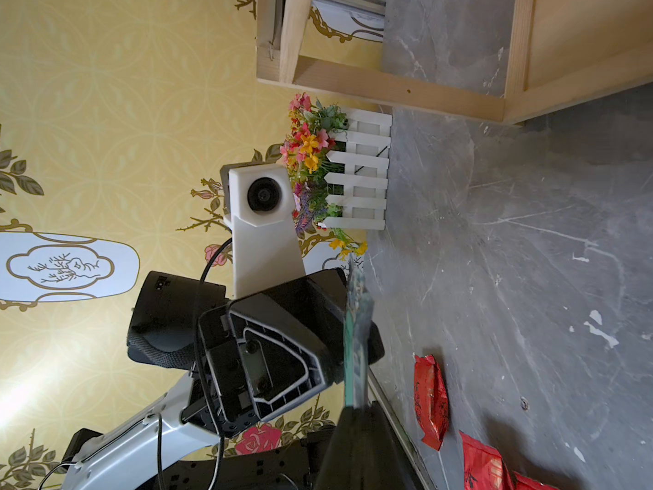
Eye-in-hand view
how wide the red packet at x=430, y=392 is? A rough figure will do.
About 4cm
Camera distance of the red packet at x=430, y=392? A rough figure will do.
About 38cm
